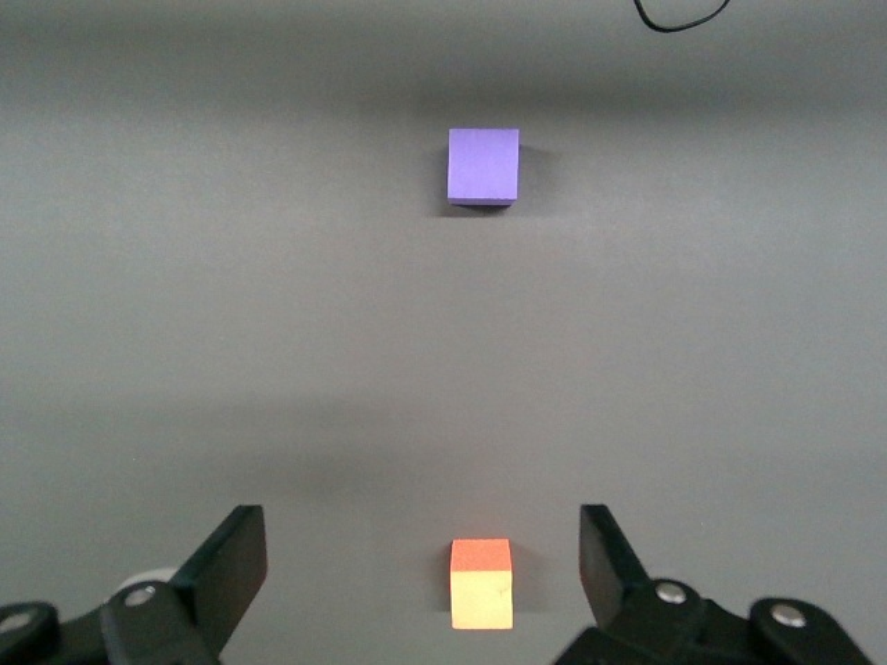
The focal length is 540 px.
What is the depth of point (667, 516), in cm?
56.9
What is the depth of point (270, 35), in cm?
52.0
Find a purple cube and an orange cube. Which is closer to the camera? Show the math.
Purple cube: pixel (481, 176), depth ≈ 47.6 cm
Orange cube: pixel (478, 561), depth ≈ 54.3 cm
Depths: 47.6 < 54.3
Closer: purple cube
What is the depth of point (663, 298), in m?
0.538
